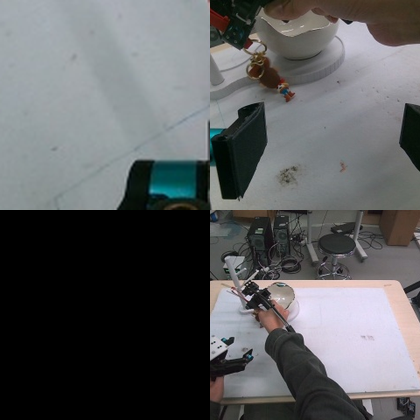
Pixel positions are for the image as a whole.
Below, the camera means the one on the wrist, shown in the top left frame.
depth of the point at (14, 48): 0.242m
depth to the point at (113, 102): 0.213m
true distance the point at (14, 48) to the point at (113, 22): 0.052m
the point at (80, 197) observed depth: 0.196m
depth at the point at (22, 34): 0.245m
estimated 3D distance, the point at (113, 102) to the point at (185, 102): 0.034m
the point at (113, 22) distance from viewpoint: 0.234m
